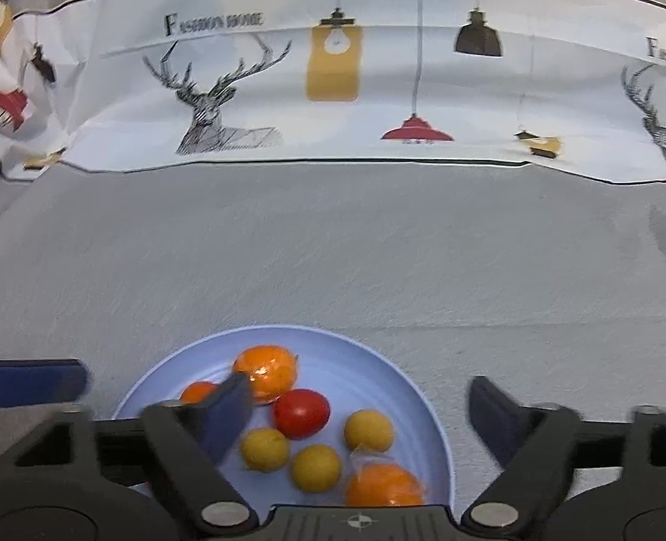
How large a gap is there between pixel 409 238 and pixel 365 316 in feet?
0.304

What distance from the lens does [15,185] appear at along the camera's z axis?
0.456 metres

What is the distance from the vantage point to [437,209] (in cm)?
41.1

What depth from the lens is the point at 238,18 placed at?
0.497m

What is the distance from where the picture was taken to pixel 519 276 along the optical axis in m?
0.351

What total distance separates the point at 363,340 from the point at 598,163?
0.370 metres

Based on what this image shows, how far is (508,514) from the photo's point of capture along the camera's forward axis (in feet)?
0.181

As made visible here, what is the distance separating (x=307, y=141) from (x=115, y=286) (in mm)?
262

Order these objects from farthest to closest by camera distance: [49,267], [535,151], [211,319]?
[535,151], [49,267], [211,319]

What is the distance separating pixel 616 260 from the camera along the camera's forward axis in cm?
35.6

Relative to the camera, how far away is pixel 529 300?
13.13 inches

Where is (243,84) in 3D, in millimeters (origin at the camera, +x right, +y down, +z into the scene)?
(-112, -227, 521)

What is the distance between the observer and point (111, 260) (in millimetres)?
376

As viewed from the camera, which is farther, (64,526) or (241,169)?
(241,169)

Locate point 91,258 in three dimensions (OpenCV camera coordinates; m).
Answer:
(-0.222, -0.011, 0.377)

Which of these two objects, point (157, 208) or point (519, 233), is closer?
point (519, 233)

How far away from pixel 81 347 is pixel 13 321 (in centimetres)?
8.6
